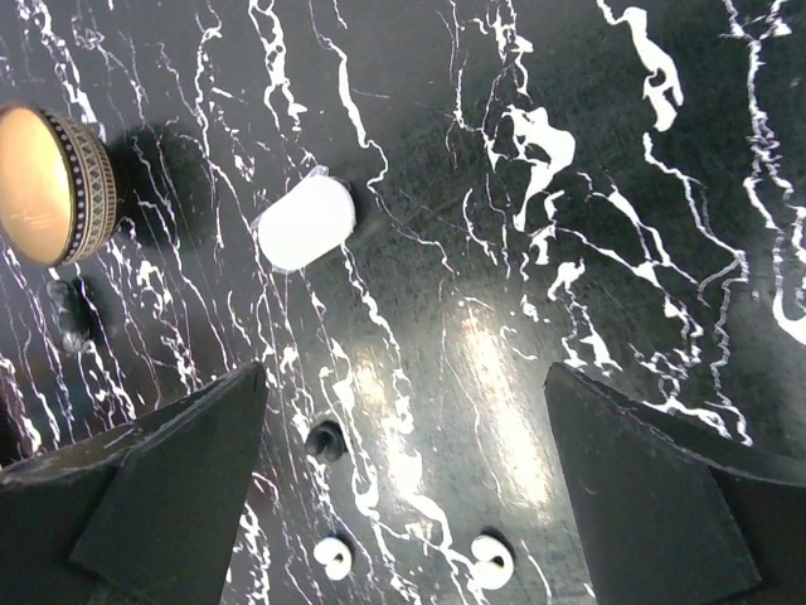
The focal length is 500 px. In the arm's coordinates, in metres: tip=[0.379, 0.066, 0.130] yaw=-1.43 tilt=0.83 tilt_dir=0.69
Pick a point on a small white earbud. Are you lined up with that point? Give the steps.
Small white earbud: at (331, 551)
Spot straight below the gripper: (520, 305)
Gap right in the image: about -0.124 m
Gap up in the image: about -0.182 m
Image right, in the arm's axes = (cos(yaw), sin(yaw)) = (cos(-1.43), sin(-1.43)) = (0.140, -0.990)
Image up, in the arm's axes = (-sin(yaw), cos(yaw)) = (0.990, 0.140)
Move = gap right * image right + gap up * image up = -0.124 * (0.140, -0.990) + (-0.182) * (0.990, 0.140) = (-0.198, 0.097) m
Goal = tip + move = (0.379, 0.066) + (-0.198, 0.097) = (0.181, 0.163) m
Distance to move = sqrt((-0.198)^2 + 0.097^2) = 0.220 m
Lined up (within 0.02 m)? 0.220 >= 0.02, so no
